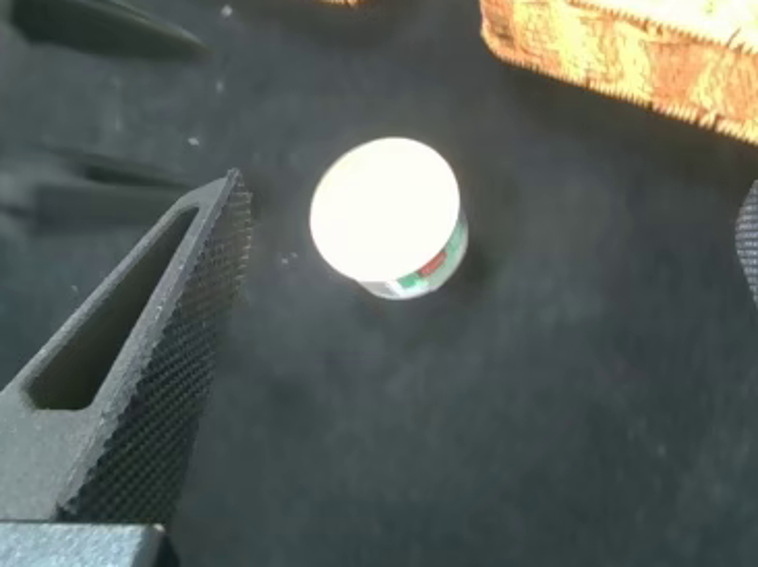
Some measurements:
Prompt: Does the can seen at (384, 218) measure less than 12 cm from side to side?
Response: yes

